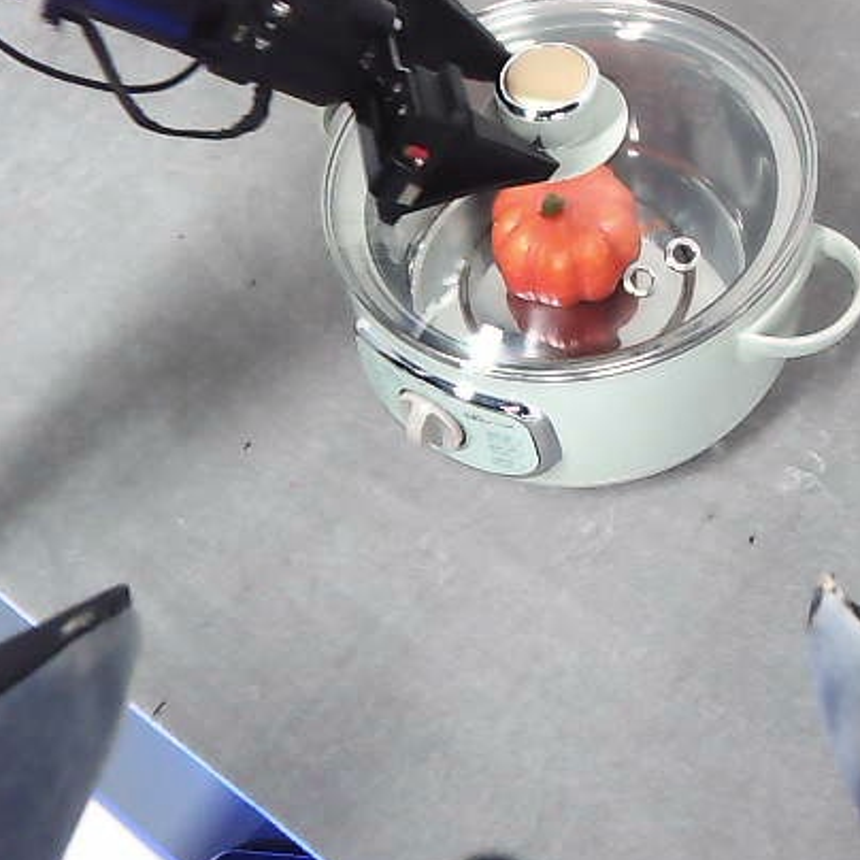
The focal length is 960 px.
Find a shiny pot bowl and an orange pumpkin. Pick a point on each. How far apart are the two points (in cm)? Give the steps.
Shiny pot bowl: at (594, 392), depth: about 42.5 cm
Orange pumpkin: at (567, 237), depth: about 48.2 cm
Difference in the image plane: about 8.1 cm
Depth difference = 48.2 - 42.5 = 5.7 cm
Straight-line distance = sqrt(difference in the image plane^2 + depth difference^2) = sqrt(8.1^2 + 5.7^2) = 9.9 cm
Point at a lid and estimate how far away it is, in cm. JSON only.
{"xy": [675, 126], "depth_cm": 52.5}
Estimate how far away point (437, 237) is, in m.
0.575
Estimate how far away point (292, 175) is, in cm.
68.3
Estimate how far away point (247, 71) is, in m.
0.371
